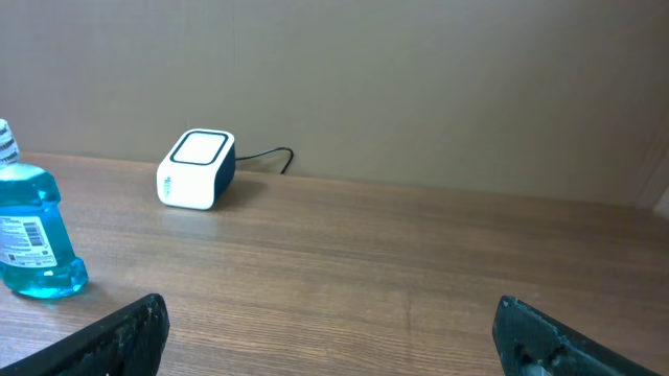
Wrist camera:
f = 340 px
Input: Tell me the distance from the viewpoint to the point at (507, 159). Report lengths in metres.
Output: Around 0.618 metres
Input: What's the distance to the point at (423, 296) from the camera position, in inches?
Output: Around 14.9 inches
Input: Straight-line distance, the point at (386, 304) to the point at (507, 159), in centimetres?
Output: Around 40.8 centimetres
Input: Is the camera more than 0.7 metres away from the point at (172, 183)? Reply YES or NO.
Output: NO
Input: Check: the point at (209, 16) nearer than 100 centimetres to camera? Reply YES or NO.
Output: YES
